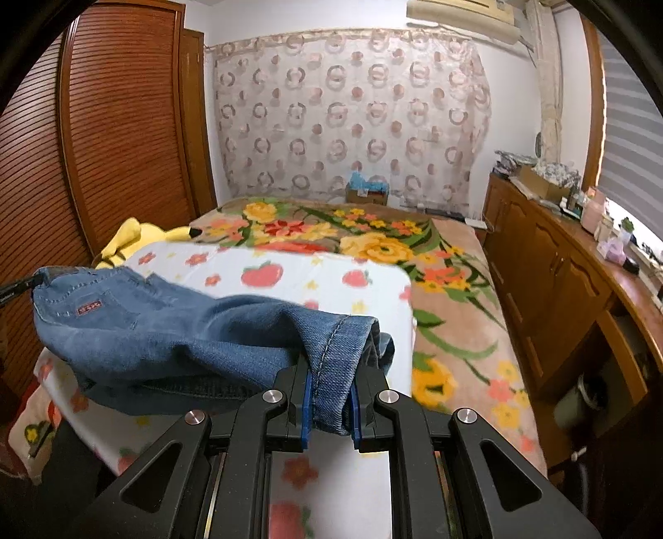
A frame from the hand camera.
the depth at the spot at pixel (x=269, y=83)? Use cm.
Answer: I'd say 156cm.
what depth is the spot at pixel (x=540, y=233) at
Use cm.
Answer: Its depth is about 103cm.
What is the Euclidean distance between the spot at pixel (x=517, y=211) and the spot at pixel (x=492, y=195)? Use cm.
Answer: My estimate is 42cm.
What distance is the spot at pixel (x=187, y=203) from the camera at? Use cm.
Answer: Close to 122cm.
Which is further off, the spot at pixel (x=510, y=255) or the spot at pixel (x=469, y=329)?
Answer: Looks like the spot at pixel (x=510, y=255).
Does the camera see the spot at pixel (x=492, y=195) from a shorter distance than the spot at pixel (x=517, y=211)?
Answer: No
